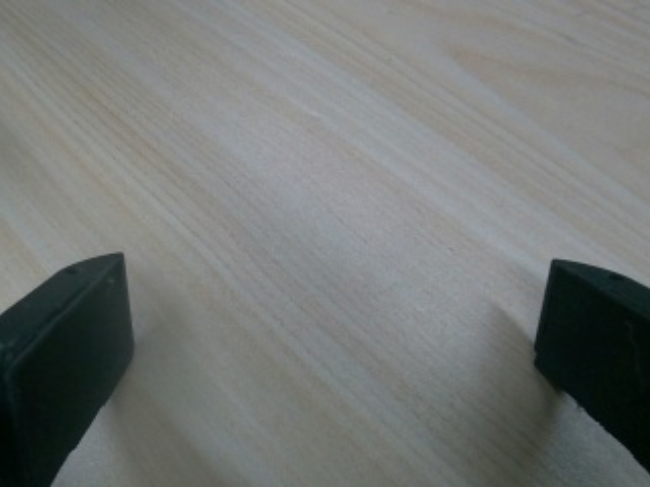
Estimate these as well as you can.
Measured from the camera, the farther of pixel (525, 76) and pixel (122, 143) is pixel (525, 76).
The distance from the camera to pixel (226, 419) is 9.0 centimeters.
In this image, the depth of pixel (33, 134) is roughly 12.1 centimeters.
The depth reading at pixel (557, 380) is 9.2 centimeters.
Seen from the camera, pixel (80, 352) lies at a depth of 6.1 centimeters.
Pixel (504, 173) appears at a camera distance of 12.5 centimeters.
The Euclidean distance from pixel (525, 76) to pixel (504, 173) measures 4.1 centimeters.
